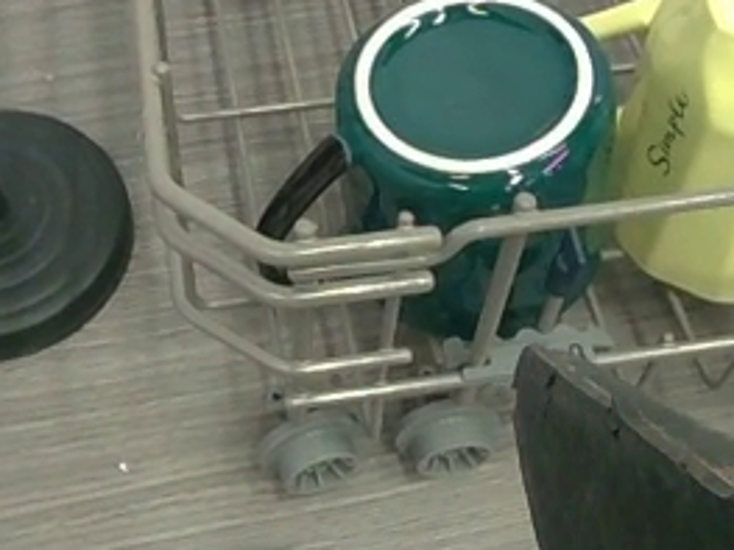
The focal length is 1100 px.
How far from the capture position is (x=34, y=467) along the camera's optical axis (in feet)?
1.250

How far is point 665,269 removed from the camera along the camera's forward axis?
15.39 inches

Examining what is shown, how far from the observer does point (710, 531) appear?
9.8cm

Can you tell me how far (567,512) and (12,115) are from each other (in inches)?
14.27

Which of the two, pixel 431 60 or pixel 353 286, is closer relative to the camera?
pixel 353 286

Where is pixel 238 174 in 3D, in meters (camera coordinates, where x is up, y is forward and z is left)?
(0.042, 0.450, 0.054)

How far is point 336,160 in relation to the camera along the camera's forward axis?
322 mm

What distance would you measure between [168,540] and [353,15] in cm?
24.7

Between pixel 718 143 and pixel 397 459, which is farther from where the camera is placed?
pixel 397 459

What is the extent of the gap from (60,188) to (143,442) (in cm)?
10.7

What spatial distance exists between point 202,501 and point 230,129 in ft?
0.531

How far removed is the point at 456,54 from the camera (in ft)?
1.083

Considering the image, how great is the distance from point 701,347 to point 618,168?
3.00 inches

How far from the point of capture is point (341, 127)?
1.061 ft

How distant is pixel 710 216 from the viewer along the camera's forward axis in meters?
0.358

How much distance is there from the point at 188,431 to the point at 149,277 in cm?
6.6

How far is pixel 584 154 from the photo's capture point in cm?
31.8

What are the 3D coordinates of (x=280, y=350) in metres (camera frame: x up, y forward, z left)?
(-0.028, 0.409, 0.033)

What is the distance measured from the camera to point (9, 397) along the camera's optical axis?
393mm

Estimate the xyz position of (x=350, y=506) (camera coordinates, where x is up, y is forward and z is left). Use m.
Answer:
(-0.080, 0.386, 0.007)

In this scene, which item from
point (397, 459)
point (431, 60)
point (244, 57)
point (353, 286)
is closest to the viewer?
point (353, 286)

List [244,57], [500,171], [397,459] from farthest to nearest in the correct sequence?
1. [244,57]
2. [397,459]
3. [500,171]
